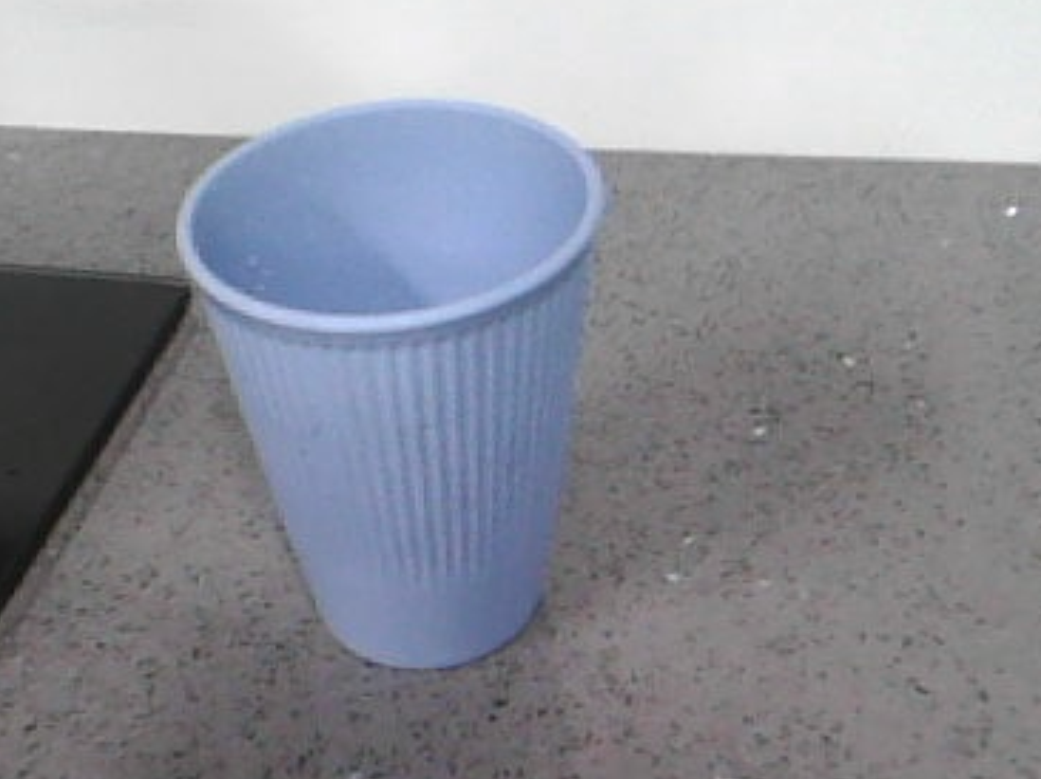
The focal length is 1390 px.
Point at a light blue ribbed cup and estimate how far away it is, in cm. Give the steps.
Pixel: (388, 254)
Endpoints: (350, 107), (537, 601)
Span in the image = √((537 - 350)² + (601 - 107)²) = 528 px
True span ≈ 11.5 cm
Depth = focal length · true span / span in the image = 1390 · 11.5 / 528 = 30.3 cm
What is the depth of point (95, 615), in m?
0.35
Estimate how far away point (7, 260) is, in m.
0.47
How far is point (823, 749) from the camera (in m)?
0.30
